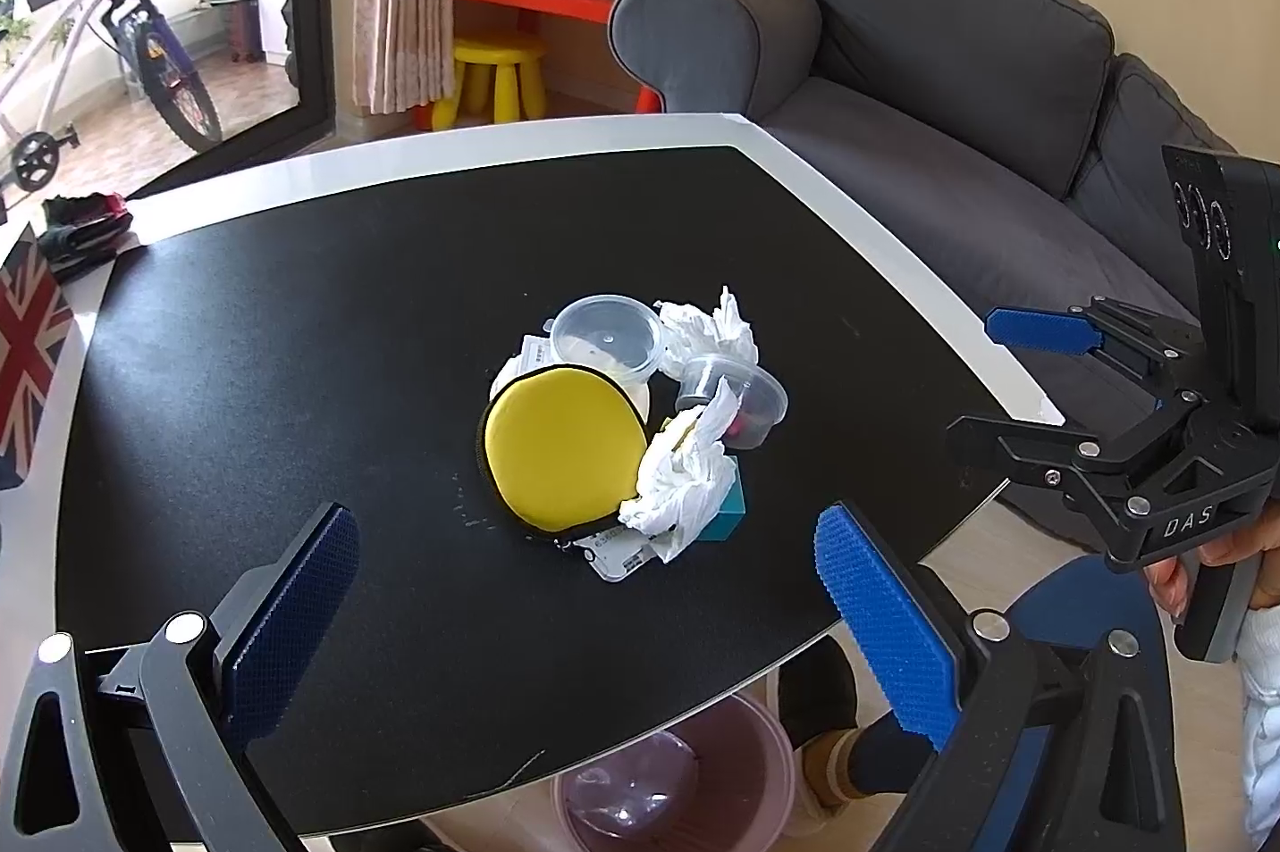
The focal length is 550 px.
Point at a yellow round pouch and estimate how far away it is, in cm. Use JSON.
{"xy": [560, 436], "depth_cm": 23.0}
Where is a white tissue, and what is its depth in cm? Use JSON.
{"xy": [688, 330], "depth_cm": 29.8}
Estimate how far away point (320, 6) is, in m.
1.106
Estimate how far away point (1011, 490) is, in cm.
77.5
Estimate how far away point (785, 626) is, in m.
0.225
